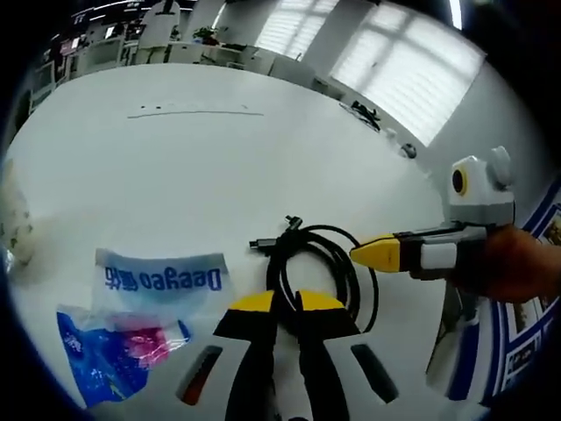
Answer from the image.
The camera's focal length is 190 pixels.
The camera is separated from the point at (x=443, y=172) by 1.6 m.
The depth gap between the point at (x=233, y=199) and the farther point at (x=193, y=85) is 0.2 m.
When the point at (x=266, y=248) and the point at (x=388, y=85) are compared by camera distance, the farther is the point at (x=388, y=85).
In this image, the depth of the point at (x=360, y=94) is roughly 2.0 m.
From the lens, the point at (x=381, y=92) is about 1.8 m away.
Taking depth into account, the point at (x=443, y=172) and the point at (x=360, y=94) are 1.5 m apart.
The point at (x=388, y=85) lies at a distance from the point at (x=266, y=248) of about 2.6 m.
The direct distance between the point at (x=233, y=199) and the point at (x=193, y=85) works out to 0.4 m.
